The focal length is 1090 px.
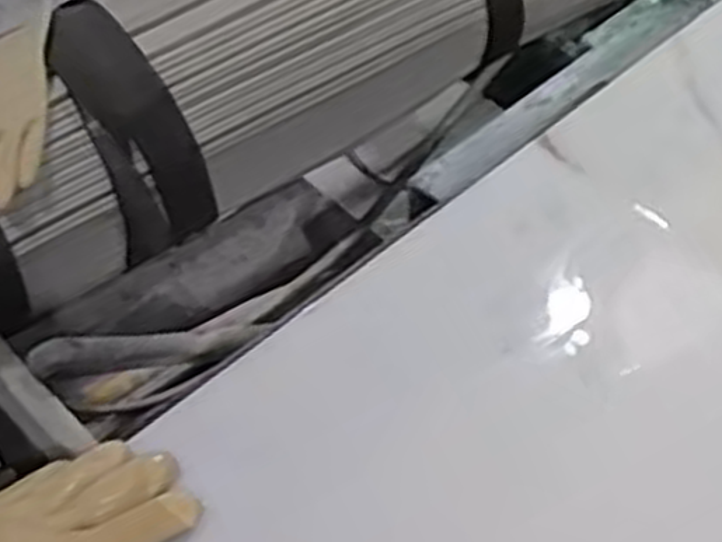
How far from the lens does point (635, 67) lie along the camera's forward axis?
0.934 m

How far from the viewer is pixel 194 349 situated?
2.907 feet

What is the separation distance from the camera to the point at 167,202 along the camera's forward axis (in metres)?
0.999

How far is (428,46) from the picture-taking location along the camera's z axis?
105.9 centimetres

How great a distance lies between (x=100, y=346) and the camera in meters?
0.787

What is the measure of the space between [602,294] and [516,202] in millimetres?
98

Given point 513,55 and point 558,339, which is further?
point 513,55

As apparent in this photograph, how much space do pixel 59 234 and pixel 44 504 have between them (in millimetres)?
367

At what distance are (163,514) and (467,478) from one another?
0.187 m

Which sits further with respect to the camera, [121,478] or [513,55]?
[513,55]

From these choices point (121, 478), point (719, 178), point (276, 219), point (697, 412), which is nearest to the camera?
point (121, 478)

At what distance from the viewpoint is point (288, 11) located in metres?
1.039

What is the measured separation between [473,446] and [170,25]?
1.744 ft

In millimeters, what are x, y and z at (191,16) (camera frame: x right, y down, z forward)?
(-160, -241, 1028)

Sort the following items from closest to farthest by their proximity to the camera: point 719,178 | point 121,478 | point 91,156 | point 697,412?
point 121,478 → point 697,412 → point 719,178 → point 91,156

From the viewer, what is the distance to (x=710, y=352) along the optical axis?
0.752 meters

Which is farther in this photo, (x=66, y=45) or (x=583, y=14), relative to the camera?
(x=583, y=14)

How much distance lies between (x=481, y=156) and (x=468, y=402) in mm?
230

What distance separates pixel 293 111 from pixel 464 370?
0.394 m

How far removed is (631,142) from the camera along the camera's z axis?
0.872 m

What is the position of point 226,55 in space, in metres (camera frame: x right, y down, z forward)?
(-0.126, -0.202, 1.017)

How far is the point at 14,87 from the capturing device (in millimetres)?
970

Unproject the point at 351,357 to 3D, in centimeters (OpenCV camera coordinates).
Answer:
(-0.6, 5.8, 72.8)
